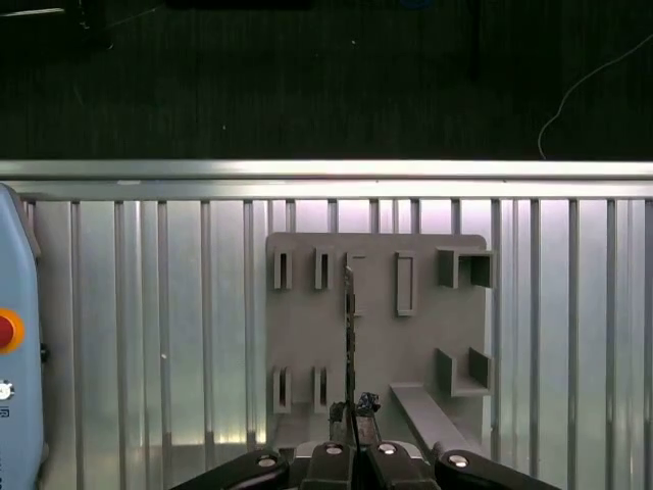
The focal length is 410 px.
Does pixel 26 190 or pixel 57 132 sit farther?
pixel 57 132

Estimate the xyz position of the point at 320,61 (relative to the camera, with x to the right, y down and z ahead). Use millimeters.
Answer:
(-12, -560, 1194)

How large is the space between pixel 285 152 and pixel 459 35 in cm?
63.9

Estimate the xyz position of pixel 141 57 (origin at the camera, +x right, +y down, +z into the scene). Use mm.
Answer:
(-533, -559, 1161)

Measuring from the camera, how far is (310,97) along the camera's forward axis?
1.193 m

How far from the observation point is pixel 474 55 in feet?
3.999

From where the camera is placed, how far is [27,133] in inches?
45.39

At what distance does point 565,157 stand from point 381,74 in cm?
63.4

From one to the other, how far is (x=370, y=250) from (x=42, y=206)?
0.305 metres

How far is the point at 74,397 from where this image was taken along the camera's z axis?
372mm

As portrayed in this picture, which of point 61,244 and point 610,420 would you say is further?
point 610,420

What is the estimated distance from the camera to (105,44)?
45.46 inches

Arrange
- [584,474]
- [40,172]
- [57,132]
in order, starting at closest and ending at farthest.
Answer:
[40,172]
[584,474]
[57,132]

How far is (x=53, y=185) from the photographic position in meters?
0.366

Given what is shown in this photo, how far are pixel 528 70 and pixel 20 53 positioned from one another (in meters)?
1.495

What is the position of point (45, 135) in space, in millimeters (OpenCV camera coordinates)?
(-809, -333, 1156)

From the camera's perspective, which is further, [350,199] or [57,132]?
[57,132]

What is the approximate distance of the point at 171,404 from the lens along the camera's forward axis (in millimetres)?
377

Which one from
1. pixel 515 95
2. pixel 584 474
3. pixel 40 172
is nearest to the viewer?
pixel 40 172

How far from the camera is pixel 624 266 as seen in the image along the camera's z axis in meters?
0.400

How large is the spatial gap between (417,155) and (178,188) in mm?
967

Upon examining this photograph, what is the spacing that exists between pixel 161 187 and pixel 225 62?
0.949m

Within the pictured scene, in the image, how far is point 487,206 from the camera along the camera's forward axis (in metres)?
0.390
